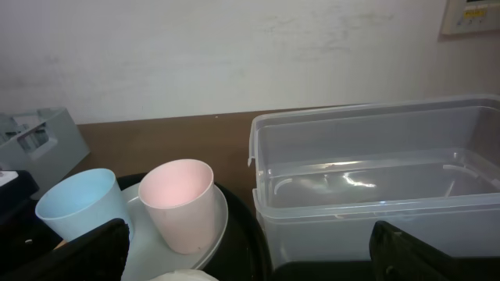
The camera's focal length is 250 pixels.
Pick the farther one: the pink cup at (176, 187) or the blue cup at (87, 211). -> Probably the pink cup.
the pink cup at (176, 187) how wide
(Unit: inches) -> The pink cup at (176, 187): about 2.7 inches.
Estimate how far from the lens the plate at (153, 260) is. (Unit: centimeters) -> Depth: 28.5 centimeters.
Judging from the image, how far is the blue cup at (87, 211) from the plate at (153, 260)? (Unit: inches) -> 3.6 inches or so.
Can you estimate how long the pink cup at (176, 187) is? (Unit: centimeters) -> 10.5 centimeters or so.
